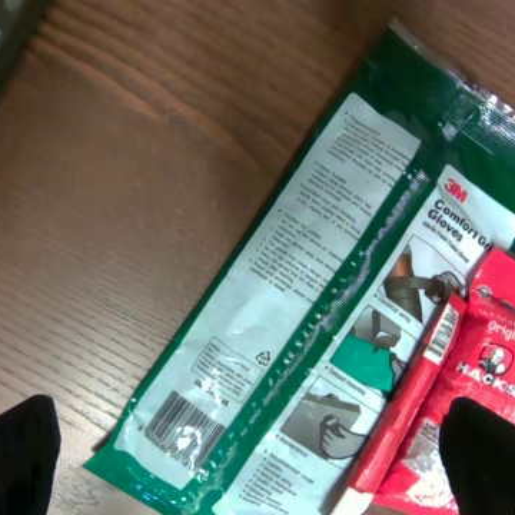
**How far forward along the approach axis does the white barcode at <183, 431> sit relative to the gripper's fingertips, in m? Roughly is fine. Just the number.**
0.12

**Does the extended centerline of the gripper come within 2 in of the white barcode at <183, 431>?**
No

